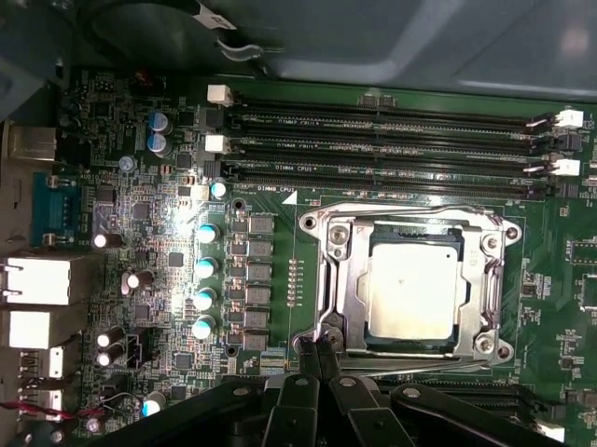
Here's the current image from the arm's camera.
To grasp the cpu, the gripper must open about 0.041 m.
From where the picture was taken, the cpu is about 0.165 m away.
